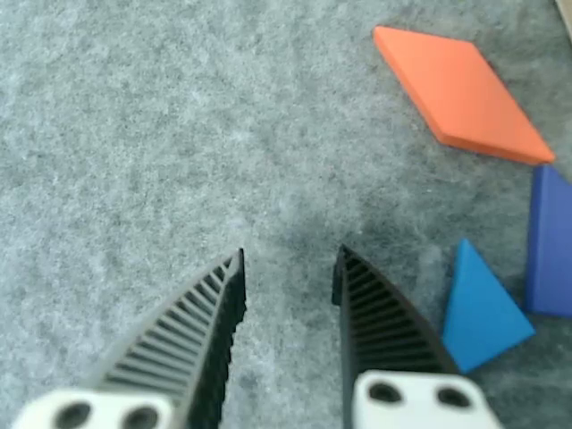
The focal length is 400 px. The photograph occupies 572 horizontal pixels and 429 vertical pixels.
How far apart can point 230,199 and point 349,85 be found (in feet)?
0.210

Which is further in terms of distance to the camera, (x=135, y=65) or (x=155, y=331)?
(x=135, y=65)

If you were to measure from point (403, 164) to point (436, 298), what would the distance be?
0.048m

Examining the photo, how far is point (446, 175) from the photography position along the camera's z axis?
0.142 metres

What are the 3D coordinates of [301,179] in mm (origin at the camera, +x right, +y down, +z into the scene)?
(6, -14, 155)

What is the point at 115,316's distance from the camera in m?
0.164

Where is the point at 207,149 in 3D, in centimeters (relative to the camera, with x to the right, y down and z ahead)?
(-3.2, -2.8, 16.6)

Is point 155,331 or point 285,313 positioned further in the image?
point 285,313

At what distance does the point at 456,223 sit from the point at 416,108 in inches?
1.75

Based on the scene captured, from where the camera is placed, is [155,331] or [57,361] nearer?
[155,331]

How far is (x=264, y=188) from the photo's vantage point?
6.21 inches

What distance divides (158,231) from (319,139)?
75 millimetres

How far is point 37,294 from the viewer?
0.175 m

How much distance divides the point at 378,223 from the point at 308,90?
0.059 m

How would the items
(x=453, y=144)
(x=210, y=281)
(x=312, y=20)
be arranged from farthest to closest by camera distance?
(x=312, y=20), (x=453, y=144), (x=210, y=281)

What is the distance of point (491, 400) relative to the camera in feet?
0.416

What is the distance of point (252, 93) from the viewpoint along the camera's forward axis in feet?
0.540

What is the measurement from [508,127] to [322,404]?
0.366 feet

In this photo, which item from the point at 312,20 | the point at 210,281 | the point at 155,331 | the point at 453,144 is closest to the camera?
the point at 155,331

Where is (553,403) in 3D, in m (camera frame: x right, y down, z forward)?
(0.083, 0.057, 0.123)

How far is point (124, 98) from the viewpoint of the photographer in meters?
0.178

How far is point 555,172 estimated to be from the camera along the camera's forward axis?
127 millimetres

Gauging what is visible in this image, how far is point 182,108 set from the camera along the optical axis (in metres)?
0.171
